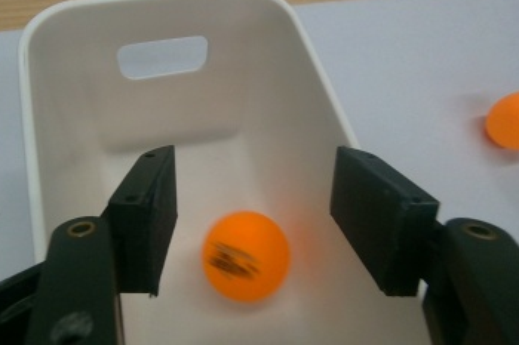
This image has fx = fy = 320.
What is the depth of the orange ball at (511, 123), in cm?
21.7
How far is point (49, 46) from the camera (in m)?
0.11
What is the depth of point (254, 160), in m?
0.19
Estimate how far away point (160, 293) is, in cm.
16.5
